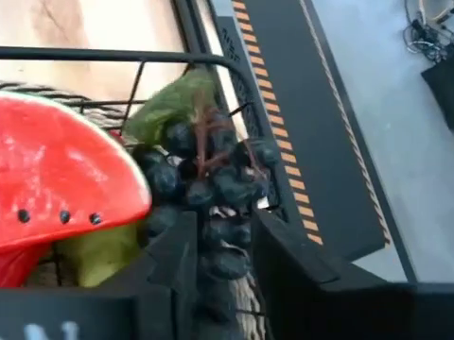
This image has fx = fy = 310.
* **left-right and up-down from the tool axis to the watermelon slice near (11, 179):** 78 millimeters left and 13 millimeters up
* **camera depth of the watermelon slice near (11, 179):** 114 millimeters
